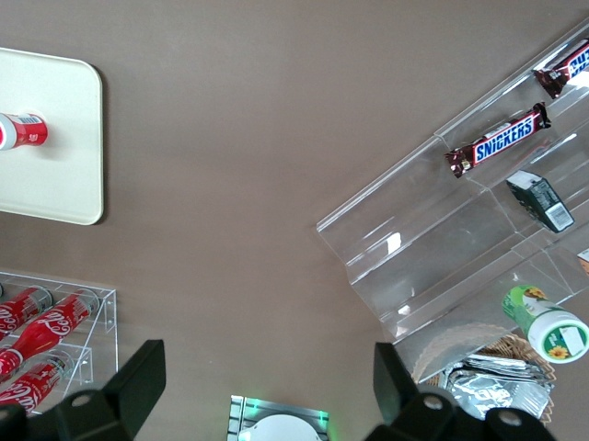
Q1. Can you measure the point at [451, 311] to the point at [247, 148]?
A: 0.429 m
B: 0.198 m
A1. A

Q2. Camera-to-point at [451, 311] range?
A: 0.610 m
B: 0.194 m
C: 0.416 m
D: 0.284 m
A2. A

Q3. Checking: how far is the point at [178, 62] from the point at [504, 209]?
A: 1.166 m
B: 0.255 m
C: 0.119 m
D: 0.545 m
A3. D

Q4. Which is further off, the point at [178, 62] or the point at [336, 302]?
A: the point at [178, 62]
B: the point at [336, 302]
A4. B

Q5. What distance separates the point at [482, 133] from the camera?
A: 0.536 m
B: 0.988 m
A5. A

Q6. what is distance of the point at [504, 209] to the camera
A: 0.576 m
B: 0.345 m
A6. A

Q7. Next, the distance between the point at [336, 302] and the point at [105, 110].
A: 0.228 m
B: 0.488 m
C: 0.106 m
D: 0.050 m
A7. B

